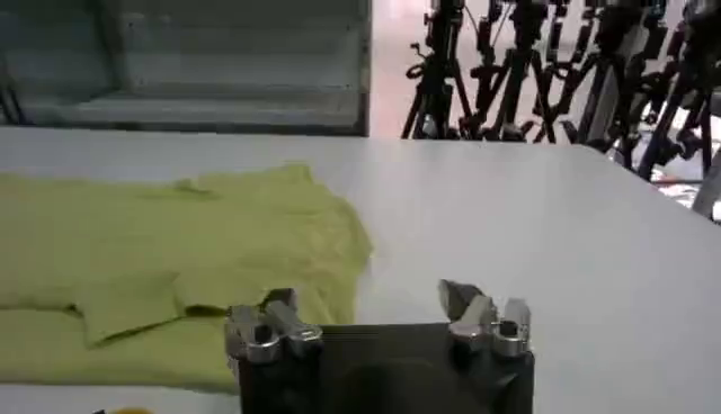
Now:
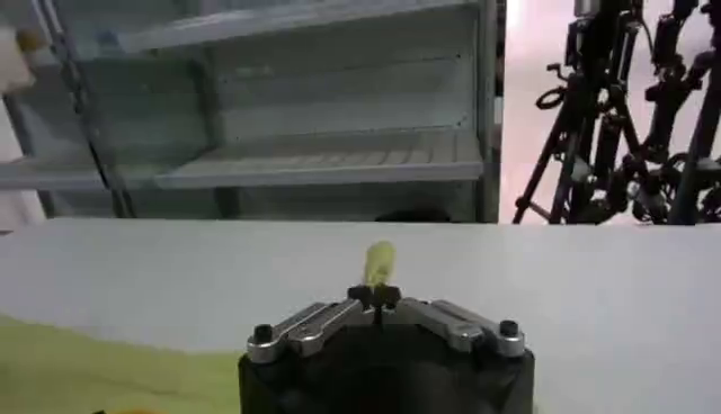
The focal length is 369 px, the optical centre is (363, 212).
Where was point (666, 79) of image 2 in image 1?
[484, 63]
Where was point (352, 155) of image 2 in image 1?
[254, 103]
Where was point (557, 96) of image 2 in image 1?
[419, 69]
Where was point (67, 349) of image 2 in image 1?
[53, 186]
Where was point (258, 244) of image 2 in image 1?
[180, 143]
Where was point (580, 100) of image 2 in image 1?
[434, 73]
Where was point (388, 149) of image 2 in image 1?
[285, 100]
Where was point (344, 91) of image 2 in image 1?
[248, 47]
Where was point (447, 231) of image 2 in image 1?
[312, 139]
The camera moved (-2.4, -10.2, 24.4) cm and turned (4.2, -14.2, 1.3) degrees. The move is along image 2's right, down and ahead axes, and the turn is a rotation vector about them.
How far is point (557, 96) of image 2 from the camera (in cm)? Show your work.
Match in image 1: (419, 69)
Lens distortion: small
Corrected for the turn = (419, 69) rotated by (-4.2, 14.2, -1.3) degrees = (512, 88)
Parallax in x = 512 - 557 = -45 px
Pixels from centre = 512 - 363 = 149 px
Depth = (focal length · move right - pixels from centre · move ahead) / parallax = (369 · (-2.4) - 149 · 24.4) / (-45) = (-885.6 - 3635.6) / (-45) = -4521.2 / (-45) = 100.5 cm
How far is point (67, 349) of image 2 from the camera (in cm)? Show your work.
Match in image 1: (53, 186)
Lens distortion: small
Corrected for the turn = (53, 186) rotated by (-4.2, 14.2, -1.3) degrees = (185, 220)
Parallax in y = 220 - 349 = -129 px
Pixels from centre = 220 - 212 = 8 px
Depth = (focal length · move down - pixels from centre · move ahead) / parallax = (369 · (-10.2) - 8 · 24.4) / (-129) = (-3763.8 - 195.2) / (-129) = -3959 / (-129) = 30.7 cm
